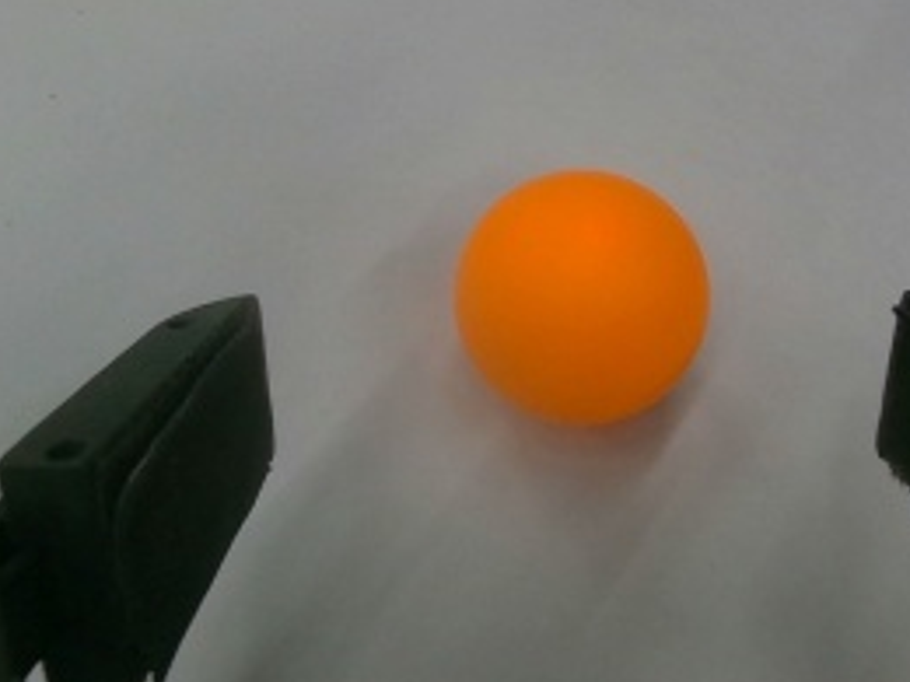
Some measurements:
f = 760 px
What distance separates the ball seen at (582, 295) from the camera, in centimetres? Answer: 10.5
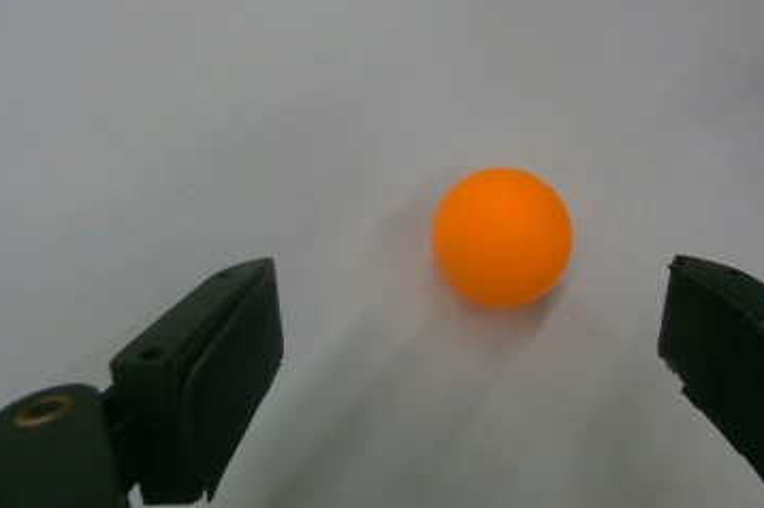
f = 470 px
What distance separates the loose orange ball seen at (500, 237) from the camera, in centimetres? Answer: 11.8
